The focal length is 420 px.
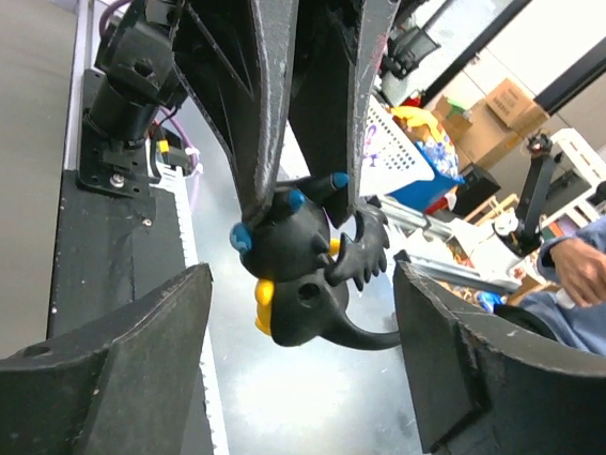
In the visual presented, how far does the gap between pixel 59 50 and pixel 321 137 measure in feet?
1.646

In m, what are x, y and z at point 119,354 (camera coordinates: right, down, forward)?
(-0.034, 0.023, 0.076)

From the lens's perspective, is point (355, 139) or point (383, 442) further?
point (383, 442)

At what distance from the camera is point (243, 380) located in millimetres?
370

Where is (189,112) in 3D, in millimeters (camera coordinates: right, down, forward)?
(-165, -167, 601)

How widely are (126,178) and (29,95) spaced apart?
0.442ft

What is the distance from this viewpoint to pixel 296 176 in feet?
2.032

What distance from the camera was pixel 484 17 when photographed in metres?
4.218

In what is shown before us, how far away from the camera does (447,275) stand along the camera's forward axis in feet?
2.548

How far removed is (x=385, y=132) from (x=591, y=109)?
381.5 cm

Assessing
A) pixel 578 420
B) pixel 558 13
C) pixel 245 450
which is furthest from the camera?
pixel 558 13

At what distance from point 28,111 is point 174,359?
41.6 cm

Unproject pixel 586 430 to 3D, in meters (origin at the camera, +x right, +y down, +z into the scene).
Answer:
(0.035, 0.025, 0.052)

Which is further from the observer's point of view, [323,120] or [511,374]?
[323,120]

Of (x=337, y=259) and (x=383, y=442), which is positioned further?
(x=383, y=442)

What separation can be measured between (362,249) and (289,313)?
0.130 ft

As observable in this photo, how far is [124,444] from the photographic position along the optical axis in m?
0.078

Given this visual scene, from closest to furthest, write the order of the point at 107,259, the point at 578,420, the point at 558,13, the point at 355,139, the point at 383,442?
the point at 578,420 → the point at 355,139 → the point at 107,259 → the point at 383,442 → the point at 558,13

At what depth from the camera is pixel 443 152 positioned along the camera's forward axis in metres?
2.826

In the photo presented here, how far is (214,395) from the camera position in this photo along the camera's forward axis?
34.2cm

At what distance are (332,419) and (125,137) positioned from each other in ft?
1.176

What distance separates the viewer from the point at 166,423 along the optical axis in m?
0.101

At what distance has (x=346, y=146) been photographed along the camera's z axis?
0.140 m
